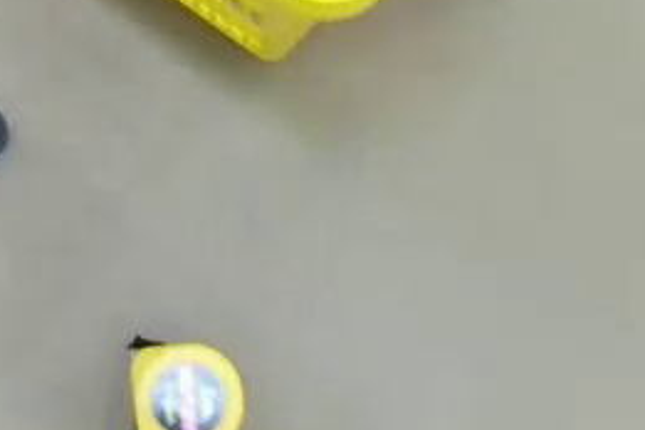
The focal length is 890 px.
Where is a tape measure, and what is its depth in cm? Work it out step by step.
Location: (186, 404)
Endpoints: (132, 400), (243, 400)
Apparent size = 243 - 132 = 111 px
Real size ≈ 5.9 cm
Depth = focal length × real size / apparent size = 890 × 5.9 / 111 = 47.3 cm
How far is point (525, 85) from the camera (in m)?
0.549
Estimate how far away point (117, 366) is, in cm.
46.1
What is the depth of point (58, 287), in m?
0.460
